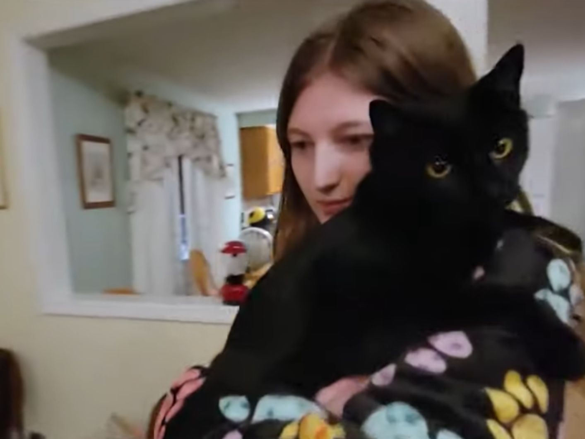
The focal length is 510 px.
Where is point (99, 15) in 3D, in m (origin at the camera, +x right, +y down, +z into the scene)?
(-0.61, -0.64, 1.62)

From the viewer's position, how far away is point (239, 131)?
418cm

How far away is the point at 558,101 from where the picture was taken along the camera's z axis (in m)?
3.37

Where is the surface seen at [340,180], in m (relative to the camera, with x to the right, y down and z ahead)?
(0.05, -0.04, 0.48)

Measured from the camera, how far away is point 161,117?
292 centimetres

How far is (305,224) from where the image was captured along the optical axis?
60 centimetres

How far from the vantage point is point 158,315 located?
1.72m

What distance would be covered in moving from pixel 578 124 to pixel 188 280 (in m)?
2.65

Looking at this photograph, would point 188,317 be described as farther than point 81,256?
No

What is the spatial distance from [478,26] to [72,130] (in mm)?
1806

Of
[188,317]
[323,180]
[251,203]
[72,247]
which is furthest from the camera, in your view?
[251,203]

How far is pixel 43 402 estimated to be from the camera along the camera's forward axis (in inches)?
78.4

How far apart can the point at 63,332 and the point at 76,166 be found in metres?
0.78

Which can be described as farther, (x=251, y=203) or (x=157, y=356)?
(x=251, y=203)

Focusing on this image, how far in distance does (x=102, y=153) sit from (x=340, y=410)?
2.39m

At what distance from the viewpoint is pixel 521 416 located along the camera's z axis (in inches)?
12.1

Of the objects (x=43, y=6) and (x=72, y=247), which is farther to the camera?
(x=72, y=247)

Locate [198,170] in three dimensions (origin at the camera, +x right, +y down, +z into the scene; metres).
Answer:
(-0.60, -0.32, 3.29)

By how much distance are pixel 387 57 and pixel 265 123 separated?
379 centimetres

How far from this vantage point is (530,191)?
3.23 m

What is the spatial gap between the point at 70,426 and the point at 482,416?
6.67ft

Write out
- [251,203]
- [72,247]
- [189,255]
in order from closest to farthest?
[72,247], [189,255], [251,203]

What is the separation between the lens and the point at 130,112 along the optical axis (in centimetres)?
266
